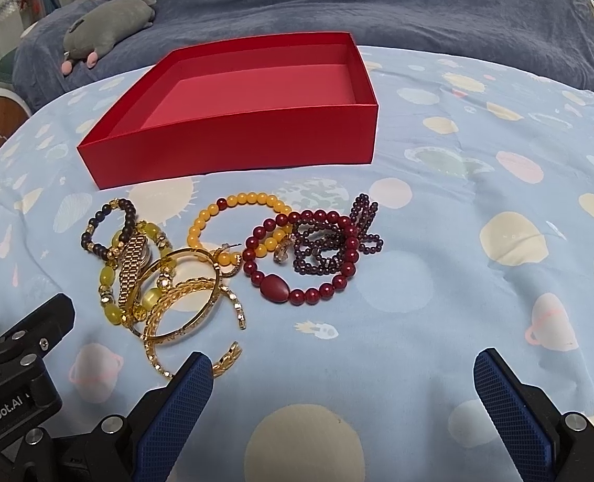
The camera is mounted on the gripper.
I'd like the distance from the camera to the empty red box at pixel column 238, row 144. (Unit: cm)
Somewhere near 22.5 centimetres.
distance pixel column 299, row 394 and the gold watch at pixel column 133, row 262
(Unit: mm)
Estimated: 127 millimetres.
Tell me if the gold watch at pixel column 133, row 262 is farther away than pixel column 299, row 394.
yes
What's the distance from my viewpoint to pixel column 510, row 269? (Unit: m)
0.156 metres from the camera.
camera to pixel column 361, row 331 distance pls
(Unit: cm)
Its depth is about 15.2 centimetres.
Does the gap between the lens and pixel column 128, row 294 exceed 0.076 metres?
yes
